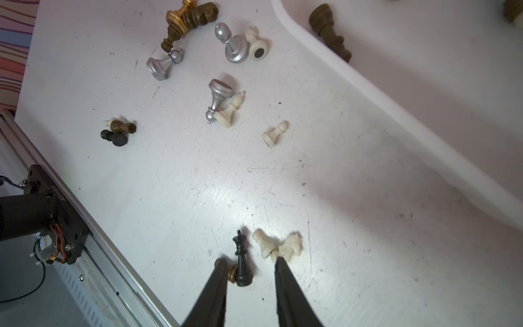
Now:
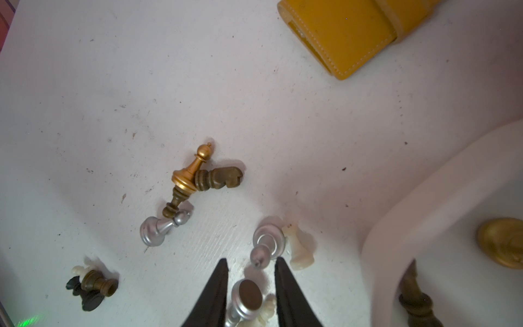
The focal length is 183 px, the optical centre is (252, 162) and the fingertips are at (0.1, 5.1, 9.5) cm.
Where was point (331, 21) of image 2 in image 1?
out of view
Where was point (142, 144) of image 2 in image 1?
[147, 18]
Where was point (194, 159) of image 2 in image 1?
[182, 5]
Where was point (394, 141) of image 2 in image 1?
out of view
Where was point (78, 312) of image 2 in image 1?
[109, 157]
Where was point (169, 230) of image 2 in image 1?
[168, 69]
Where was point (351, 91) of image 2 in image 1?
out of view
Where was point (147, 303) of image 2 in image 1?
[156, 134]
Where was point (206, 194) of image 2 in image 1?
[193, 37]
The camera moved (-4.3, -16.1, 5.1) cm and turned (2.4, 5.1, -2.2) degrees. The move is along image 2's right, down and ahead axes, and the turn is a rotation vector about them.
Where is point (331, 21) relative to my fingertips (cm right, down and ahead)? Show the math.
In image 1: out of view, so can't triangulate
Estimated depth ≈ 13.0 cm
Right of the camera ≈ 5.6 cm
Down from the camera ≈ -9.4 cm
From the fingertips = (right, down, depth) - fingertips = (5.6, -9.4, 13.0) - (0.1, 5.1, 9.5) = (5.5, -14.5, 3.5) cm
Between the fingers? no
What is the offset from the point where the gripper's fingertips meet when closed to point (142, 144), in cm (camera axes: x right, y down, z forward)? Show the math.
In image 1: (147, 18)
Lens distortion: small, but non-square pixels can throw off triangulation
Estimated depth ≈ 19.1 cm
Right of the camera = (x - centre x) × depth / focal length = (142 - 252) × 19.1 / 183 = -11.5 cm
Down from the camera = (y - centre y) × depth / focal length = (144 - 162) × 19.1 / 183 = -1.9 cm
From the fingertips = (right, down, depth) - fingertips = (-11.5, -1.9, 19.1) - (0.1, 5.1, 9.5) = (-11.6, -7.0, 9.6) cm
Between the fingers? no
